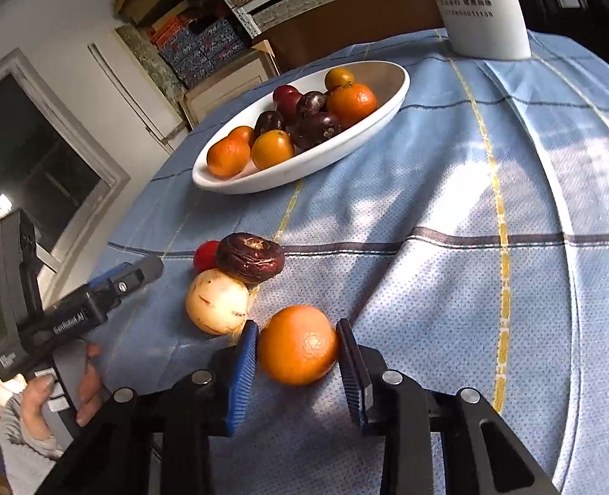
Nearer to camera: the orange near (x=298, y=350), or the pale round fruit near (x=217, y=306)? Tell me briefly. Should be the orange.
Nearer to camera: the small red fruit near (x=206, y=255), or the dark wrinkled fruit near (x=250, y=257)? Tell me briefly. Should be the dark wrinkled fruit.
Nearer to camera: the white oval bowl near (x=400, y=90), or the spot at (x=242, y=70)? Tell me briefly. Should be the white oval bowl near (x=400, y=90).
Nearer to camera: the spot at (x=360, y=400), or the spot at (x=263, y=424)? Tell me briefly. Should be the spot at (x=360, y=400).
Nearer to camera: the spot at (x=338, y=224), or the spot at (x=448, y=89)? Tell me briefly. Should be the spot at (x=338, y=224).
